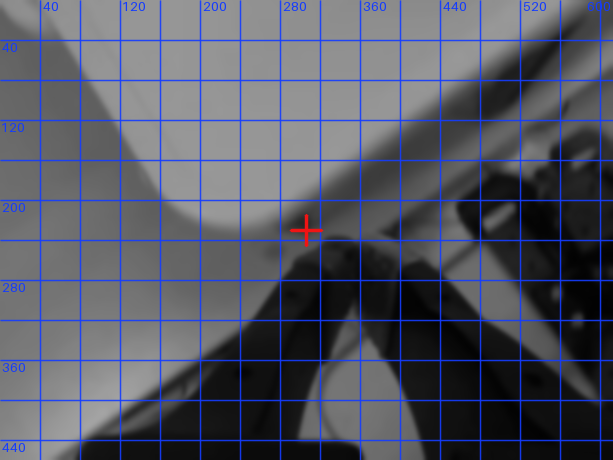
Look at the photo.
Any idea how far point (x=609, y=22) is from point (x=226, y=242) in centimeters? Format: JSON {"value_cm": 46.5}
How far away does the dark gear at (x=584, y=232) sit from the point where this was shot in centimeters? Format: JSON {"value_cm": 37.3}
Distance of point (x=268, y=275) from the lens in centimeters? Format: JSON {"value_cm": 45.6}
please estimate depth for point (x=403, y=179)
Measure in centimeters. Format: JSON {"value_cm": 43.9}
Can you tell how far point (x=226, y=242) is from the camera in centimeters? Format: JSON {"value_cm": 46.5}
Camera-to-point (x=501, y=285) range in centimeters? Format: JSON {"value_cm": 40.4}
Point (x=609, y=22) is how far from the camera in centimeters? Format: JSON {"value_cm": 40.9}
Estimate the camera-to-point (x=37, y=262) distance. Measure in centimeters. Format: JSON {"value_cm": 50.3}
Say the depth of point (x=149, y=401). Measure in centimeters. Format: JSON {"value_cm": 48.6}
